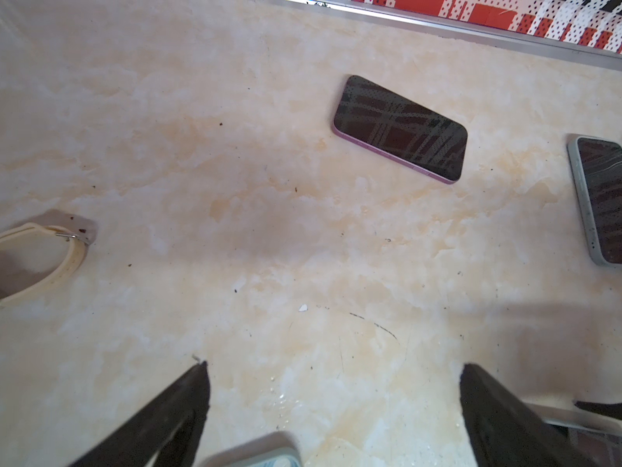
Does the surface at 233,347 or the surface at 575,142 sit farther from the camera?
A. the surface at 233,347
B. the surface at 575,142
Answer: B
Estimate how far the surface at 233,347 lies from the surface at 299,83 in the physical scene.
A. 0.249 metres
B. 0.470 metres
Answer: A
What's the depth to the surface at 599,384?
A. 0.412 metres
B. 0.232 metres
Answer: B
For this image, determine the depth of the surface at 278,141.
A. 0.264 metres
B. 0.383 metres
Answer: A
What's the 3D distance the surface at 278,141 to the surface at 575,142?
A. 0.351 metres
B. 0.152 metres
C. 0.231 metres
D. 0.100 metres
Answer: A
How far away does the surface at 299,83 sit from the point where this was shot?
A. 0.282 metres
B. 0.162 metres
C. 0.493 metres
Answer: A
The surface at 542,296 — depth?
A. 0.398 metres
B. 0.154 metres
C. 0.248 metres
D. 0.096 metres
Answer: C
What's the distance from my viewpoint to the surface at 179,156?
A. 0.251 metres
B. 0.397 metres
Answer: A
